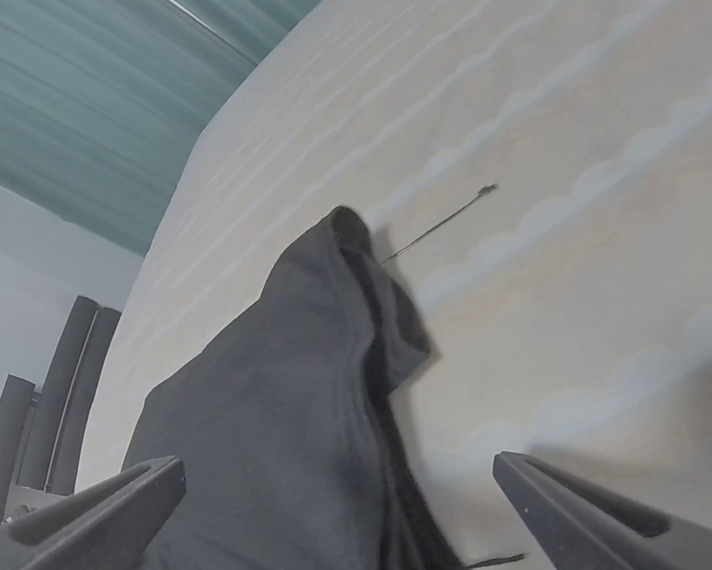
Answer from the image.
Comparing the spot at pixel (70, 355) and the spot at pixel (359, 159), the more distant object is the spot at pixel (70, 355).
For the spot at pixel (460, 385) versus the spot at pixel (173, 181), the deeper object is the spot at pixel (173, 181).
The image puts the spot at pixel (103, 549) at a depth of 5 cm.
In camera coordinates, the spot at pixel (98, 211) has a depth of 186 cm.
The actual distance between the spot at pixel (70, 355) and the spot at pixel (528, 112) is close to 234 cm.
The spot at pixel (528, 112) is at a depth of 17 cm.
